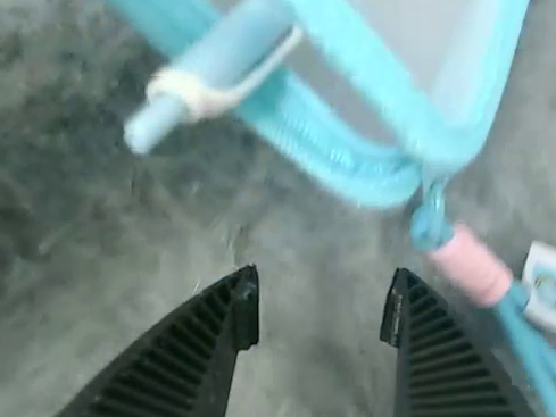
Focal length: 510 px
Please determine how far apart the point at (343, 303) and the point at (160, 282) are. Answer in mm. -> 63 mm
Please determine how far apart the point at (540, 194) and the point at (271, 173) are. Answer in mm. -> 107 mm
Please determine how far apart the point at (329, 300) and the point at (201, 272) are. Answer in mm. -> 45 mm
How far is the point at (160, 282) from where the picture was taken (mm)? -> 171 mm
